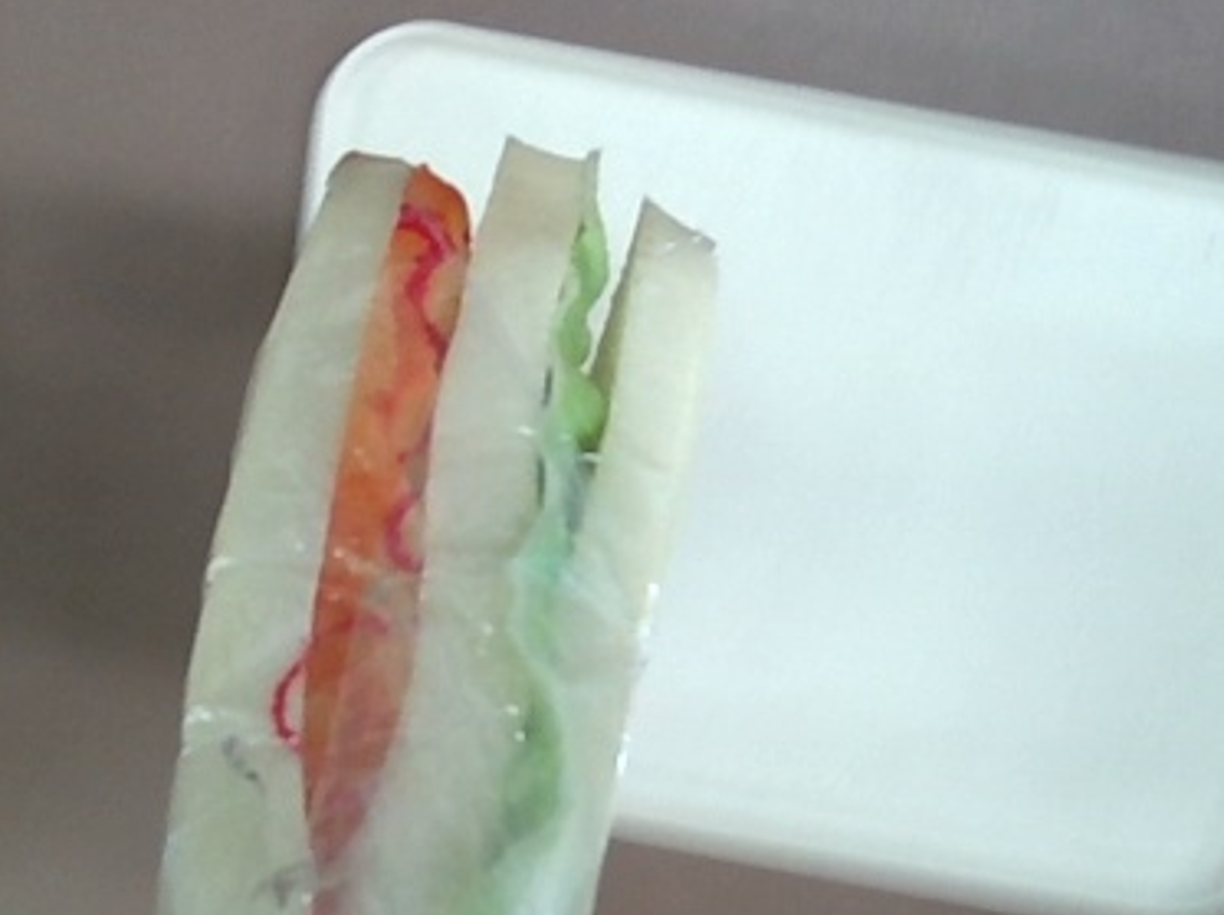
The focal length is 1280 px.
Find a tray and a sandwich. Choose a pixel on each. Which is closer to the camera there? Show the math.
Tray: at (1018, 539), depth: about 42.8 cm
Sandwich: at (428, 706), depth: about 10.5 cm
Compare the depths: 10.5 < 42.8
Closer to the camera: sandwich
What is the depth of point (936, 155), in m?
0.388
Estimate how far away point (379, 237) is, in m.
0.125
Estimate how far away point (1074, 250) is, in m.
0.394
